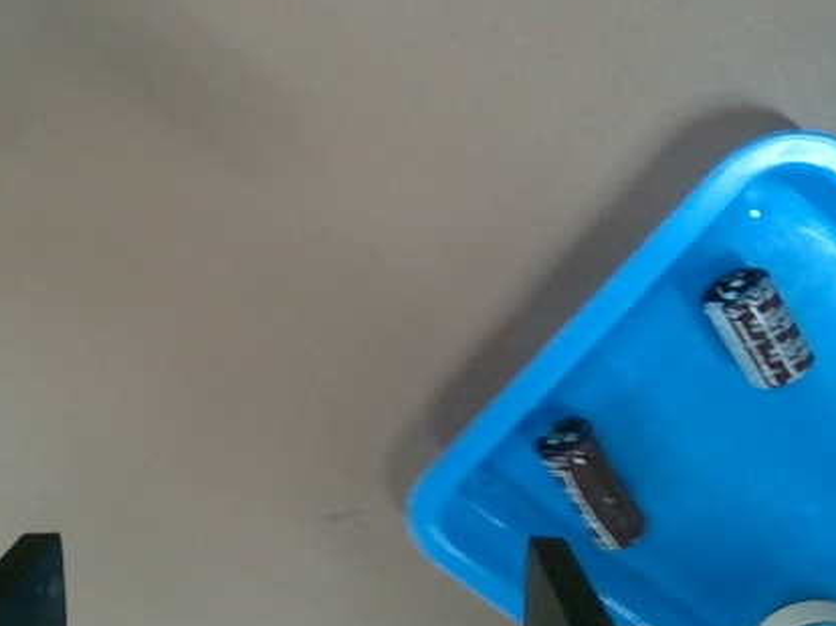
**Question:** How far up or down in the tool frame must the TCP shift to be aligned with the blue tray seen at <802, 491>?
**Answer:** 0.059 meters down

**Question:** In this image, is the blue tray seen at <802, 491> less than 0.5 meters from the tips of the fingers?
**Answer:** yep

